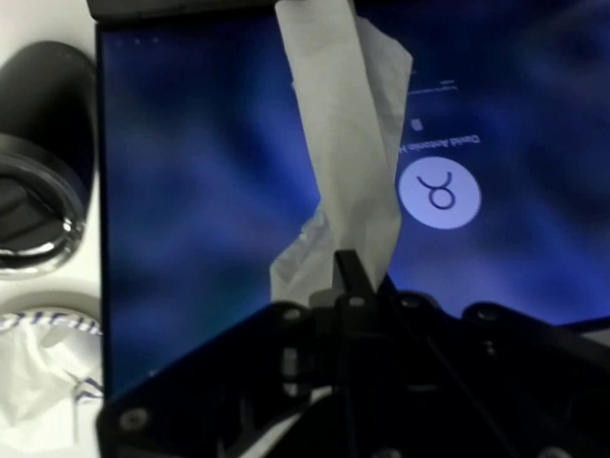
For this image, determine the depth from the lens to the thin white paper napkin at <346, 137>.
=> approx. 172 millimeters
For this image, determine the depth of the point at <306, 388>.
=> approx. 125 millimeters
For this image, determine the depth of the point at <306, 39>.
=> approx. 182 millimeters
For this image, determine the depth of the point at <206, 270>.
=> approx. 214 millimeters
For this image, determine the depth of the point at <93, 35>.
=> approx. 279 millimeters
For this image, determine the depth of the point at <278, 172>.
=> approx. 241 millimeters
